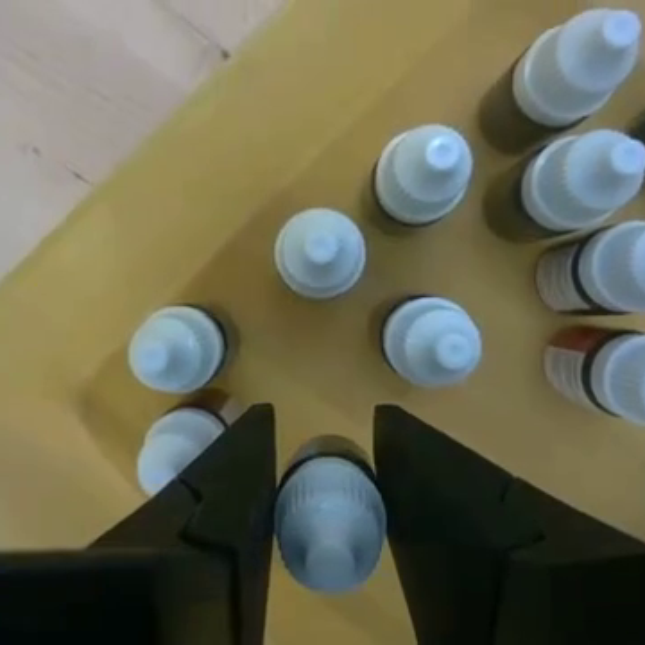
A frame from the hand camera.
> After a pan to centre the yellow tray at pixel x=52, y=387 that goes twice as far as needed, on which side of centre does the yellow tray at pixel x=52, y=387 end up, right or left?
1: left
2: right
2
> If the yellow tray at pixel x=52, y=387 were shoved to the left across the picture, would it head toward the middle or the edge?
1: the middle
2: the edge
2
